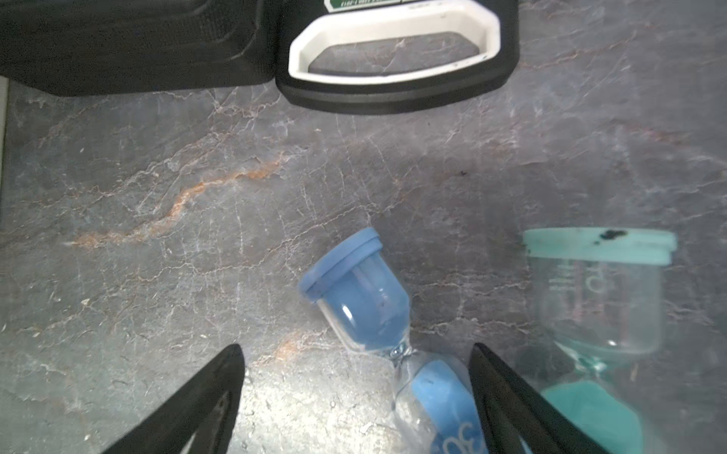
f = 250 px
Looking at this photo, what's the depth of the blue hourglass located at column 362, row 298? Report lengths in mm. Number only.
106
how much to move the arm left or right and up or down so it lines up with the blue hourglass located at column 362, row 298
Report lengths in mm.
1 to the right, 13 up
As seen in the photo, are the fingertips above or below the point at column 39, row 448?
above
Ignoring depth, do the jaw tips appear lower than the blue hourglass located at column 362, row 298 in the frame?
yes
